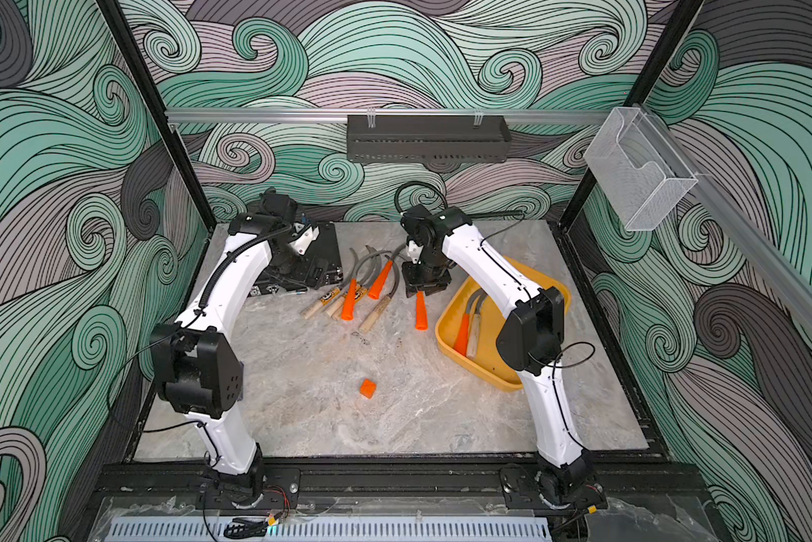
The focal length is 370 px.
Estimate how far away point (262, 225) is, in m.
0.61
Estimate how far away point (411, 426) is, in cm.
83.4
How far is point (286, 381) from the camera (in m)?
0.90
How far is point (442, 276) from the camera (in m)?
0.79
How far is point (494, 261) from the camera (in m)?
0.62
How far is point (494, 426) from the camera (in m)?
0.83
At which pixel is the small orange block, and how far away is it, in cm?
(367, 388), 86.4 cm
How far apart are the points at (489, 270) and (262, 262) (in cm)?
37.3
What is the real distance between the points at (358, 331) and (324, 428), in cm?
24.8
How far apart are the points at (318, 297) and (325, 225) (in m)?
0.23
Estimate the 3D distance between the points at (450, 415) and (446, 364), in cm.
12.3
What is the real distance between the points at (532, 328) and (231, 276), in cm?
44.8
